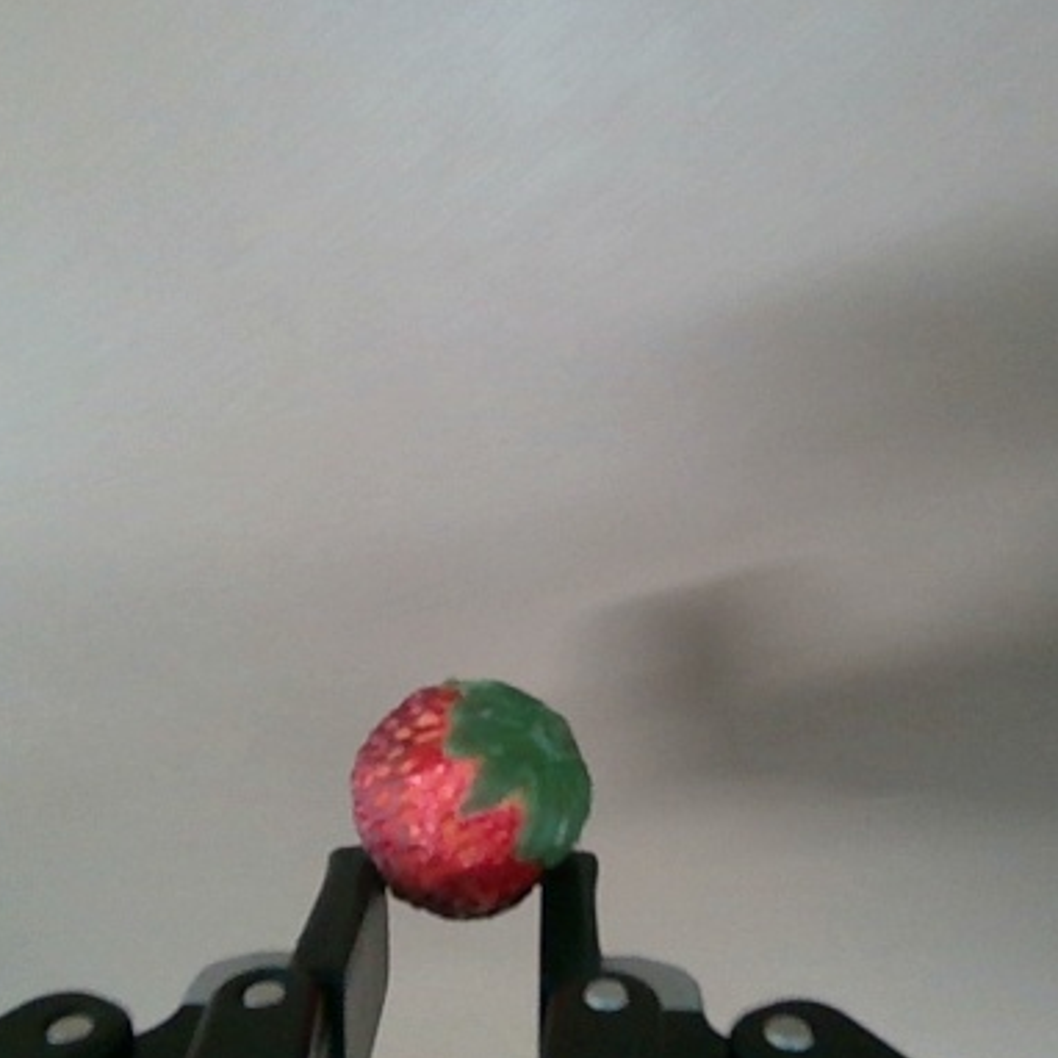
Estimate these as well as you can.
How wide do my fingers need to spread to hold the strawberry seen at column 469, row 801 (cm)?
3.4 centimetres
